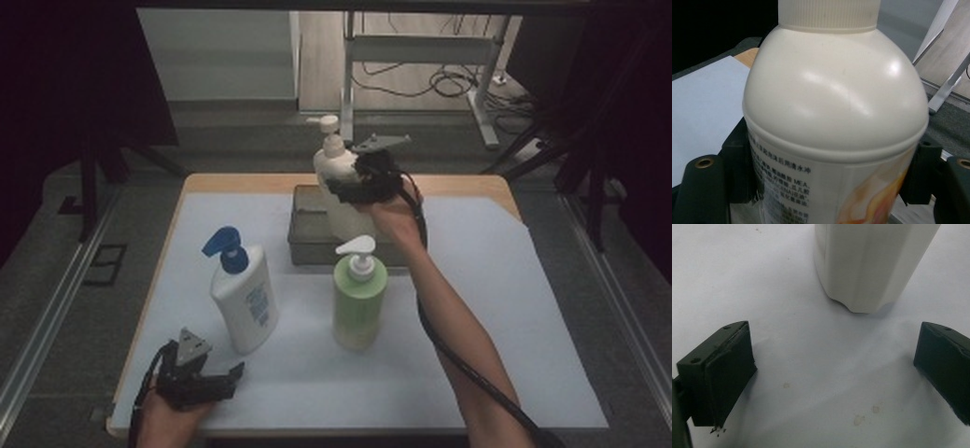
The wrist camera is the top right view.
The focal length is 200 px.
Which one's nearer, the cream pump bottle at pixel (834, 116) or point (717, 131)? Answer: The cream pump bottle at pixel (834, 116).
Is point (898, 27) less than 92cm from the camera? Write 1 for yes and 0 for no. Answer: 0
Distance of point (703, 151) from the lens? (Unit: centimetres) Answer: I'd say 27.8cm.
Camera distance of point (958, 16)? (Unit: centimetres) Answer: 230.4cm or so.
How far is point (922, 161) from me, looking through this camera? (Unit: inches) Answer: Close to 3.0in.
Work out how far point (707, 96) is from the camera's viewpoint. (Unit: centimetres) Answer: I'd say 35.0cm.
